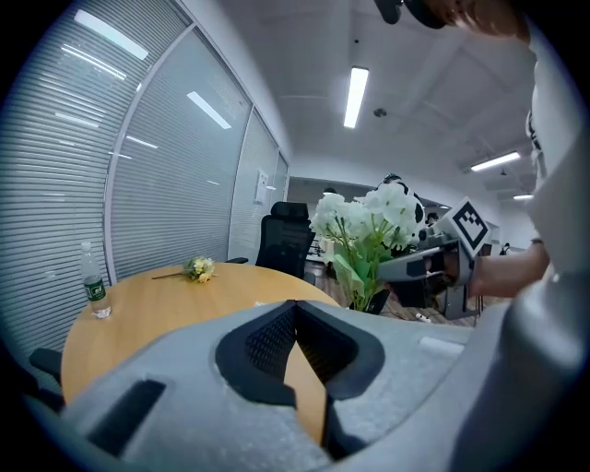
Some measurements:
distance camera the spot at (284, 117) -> 220.6 cm.
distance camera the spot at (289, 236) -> 119.7 cm.
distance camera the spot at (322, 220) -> 19.2 cm.
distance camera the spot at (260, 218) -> 216.3 cm.
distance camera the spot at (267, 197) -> 231.3 cm.
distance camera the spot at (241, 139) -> 126.3 cm.
